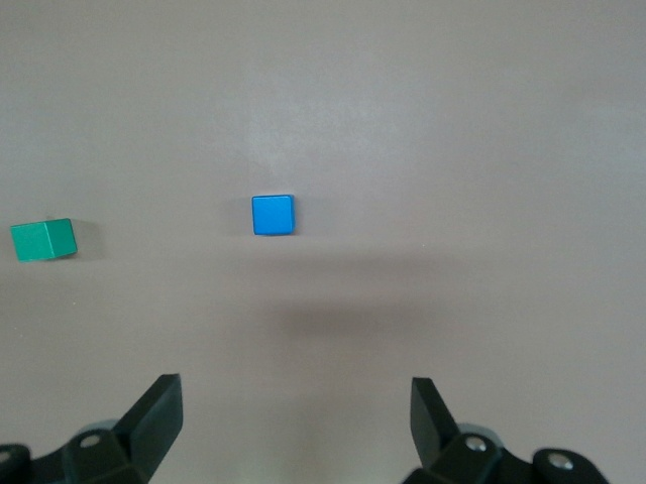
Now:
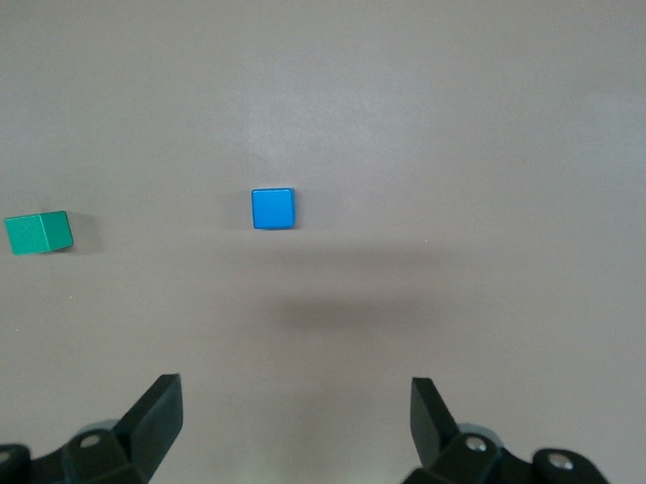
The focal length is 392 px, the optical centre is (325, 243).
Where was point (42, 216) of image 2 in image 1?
[47, 223]
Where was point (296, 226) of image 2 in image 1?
[295, 232]
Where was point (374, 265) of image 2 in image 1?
[373, 270]
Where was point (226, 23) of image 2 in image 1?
[226, 35]
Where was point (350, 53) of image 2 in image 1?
[348, 63]
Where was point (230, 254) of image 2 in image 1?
[231, 260]
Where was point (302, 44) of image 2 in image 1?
[300, 55]
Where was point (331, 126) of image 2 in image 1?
[329, 134]
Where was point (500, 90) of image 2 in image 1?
[494, 97]
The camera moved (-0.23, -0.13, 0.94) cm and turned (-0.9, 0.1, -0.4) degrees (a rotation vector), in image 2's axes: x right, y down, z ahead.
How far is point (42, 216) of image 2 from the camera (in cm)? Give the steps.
Match in image 1: (47, 223)
Lens distortion: small
With the camera's turn undone = (47, 223) rotated by (0.9, -0.1, 0.4) degrees = (46, 215)
Disparity in x = 46 − 42 = 4 px, too small to triangulate
Depth by eye ≈ 50.6 cm
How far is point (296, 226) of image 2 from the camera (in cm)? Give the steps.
Match in image 1: (295, 232)
Lens distortion: small
With the camera's turn undone = (295, 232) rotated by (0.9, -0.1, 0.4) degrees = (294, 226)
Disparity in x = 294 − 296 = -2 px, too small to triangulate
Depth by eye ≈ 54.6 cm
